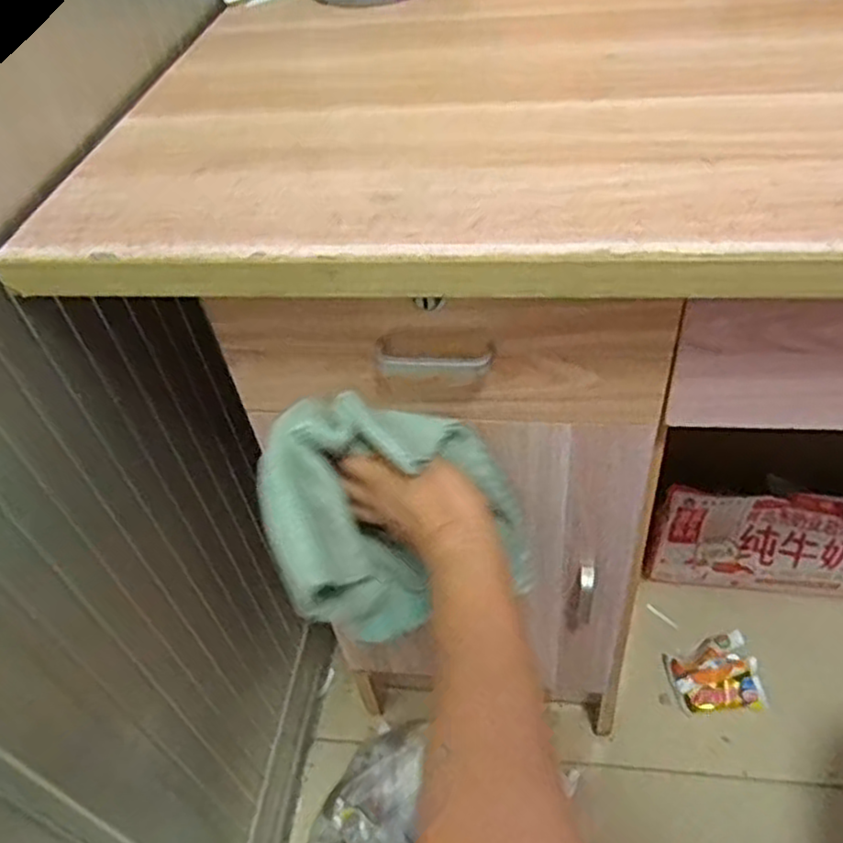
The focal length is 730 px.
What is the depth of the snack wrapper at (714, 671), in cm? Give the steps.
Endpoints: (672, 687), (757, 662)
Real size ~ 10.9 cm
Size in pixels = sqrt((757 - 672)**2 + (687 - 662)**2) = 89 px
Depth = focal length * real size / size in pixels = 730 * 10.9 / 89 = 89.4 cm
